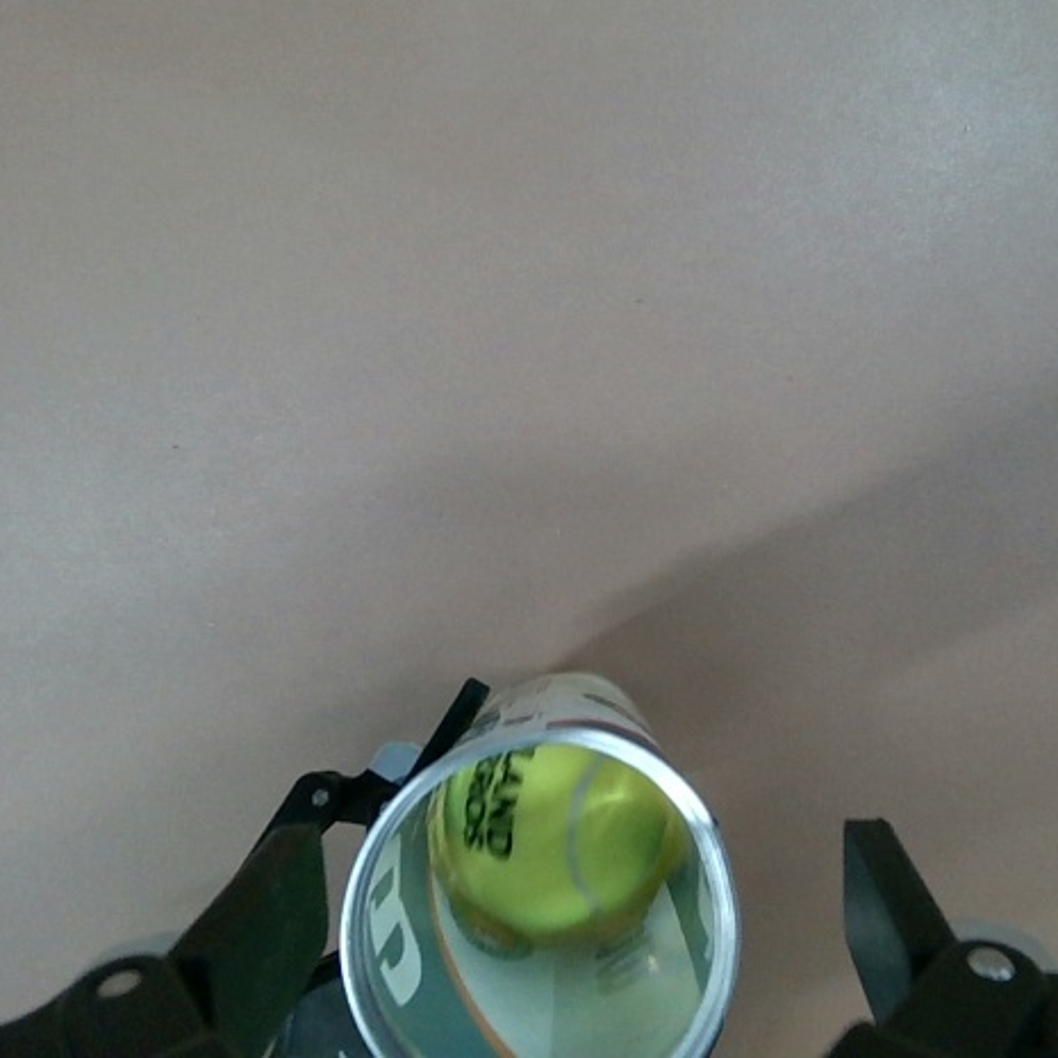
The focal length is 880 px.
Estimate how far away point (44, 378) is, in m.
0.369
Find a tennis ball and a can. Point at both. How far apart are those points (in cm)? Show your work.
Tennis ball: pixel (556, 842), depth: about 25.5 cm
Can: pixel (435, 988), depth: about 23.1 cm
Gap across the image: about 4.2 cm
Depth gap = 25.5 - 23.1 = 2.4 cm
Distance = sqrt(gap across the image^2 + depth gap^2) = sqrt(4.2^2 + 2.4^2) = 4.8 cm
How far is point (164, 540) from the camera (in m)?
0.381
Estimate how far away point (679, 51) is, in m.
0.332
